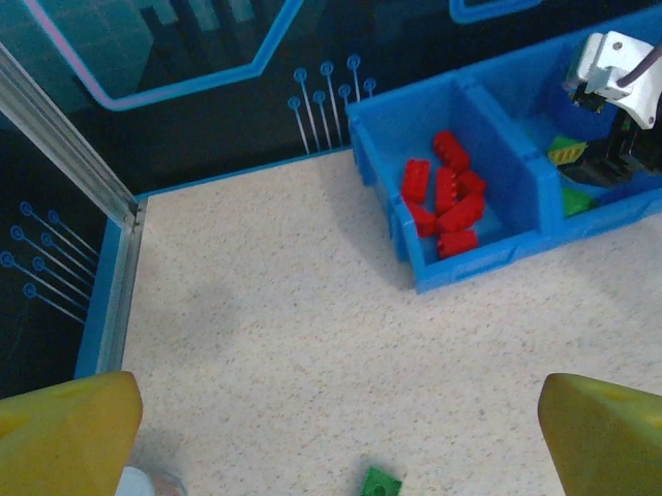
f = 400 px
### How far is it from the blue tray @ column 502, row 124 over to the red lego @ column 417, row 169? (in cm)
12.8

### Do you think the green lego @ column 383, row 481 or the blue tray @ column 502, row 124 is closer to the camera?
green lego

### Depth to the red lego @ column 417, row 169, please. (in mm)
544

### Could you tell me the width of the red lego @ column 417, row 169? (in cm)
3.3

